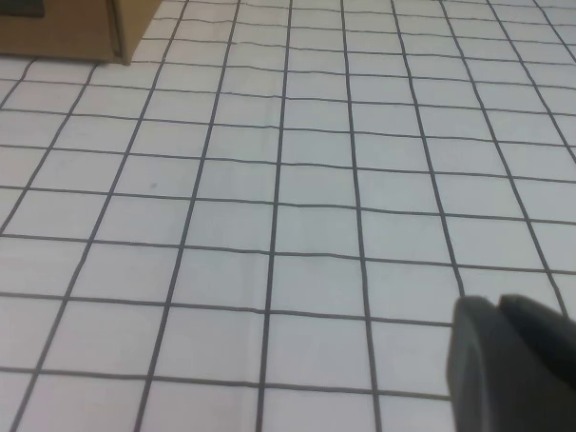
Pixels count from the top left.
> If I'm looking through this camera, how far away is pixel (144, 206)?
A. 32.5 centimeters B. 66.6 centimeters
A
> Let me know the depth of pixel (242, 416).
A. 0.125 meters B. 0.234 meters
B
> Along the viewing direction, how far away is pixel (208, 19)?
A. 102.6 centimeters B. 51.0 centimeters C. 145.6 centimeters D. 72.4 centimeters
B
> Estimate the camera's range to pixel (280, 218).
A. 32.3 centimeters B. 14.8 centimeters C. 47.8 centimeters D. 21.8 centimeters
A
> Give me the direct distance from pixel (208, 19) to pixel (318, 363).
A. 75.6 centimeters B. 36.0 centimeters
B
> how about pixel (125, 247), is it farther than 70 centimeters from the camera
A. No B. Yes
A
